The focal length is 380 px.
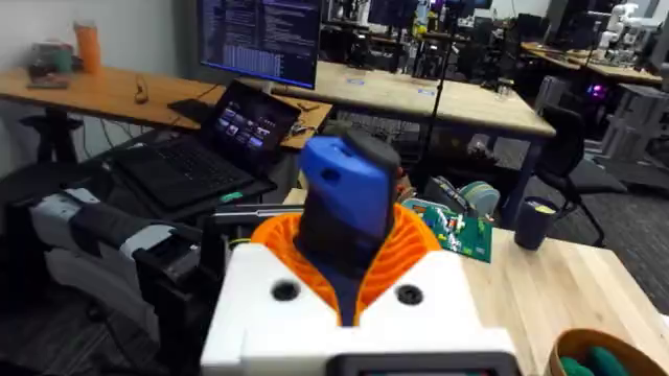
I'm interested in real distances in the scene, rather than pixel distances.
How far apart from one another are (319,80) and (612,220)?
2312mm

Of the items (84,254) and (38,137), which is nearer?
(84,254)

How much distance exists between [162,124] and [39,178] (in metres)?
0.79

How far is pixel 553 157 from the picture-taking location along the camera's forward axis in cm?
224.3

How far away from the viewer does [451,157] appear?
8.196ft

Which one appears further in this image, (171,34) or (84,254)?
(171,34)

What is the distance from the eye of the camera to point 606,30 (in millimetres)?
4837

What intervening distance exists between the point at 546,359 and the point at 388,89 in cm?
209.8

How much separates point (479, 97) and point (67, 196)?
2523 millimetres

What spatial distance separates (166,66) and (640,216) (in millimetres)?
3853

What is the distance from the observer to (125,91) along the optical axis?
5.645 ft

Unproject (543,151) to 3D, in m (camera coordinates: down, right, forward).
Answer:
(-0.183, 1.216, 2.279)

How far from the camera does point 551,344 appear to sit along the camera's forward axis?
60.0cm

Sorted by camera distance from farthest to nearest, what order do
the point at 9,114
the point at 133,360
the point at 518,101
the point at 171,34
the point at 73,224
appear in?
the point at 171,34 → the point at 518,101 → the point at 9,114 → the point at 133,360 → the point at 73,224

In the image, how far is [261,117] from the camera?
1.03m

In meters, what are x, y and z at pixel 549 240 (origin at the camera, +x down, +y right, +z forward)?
(0.132, 0.476, 0.866)

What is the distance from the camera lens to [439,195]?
116.5cm

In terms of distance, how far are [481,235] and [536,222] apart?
11.5cm

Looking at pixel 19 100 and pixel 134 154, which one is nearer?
pixel 134 154

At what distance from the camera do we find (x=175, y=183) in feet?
2.95

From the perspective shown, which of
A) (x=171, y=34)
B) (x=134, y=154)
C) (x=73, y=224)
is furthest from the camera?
(x=171, y=34)

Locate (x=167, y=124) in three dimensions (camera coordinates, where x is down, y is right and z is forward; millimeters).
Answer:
(-221, -654, 1459)

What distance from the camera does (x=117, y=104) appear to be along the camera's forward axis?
1.57m
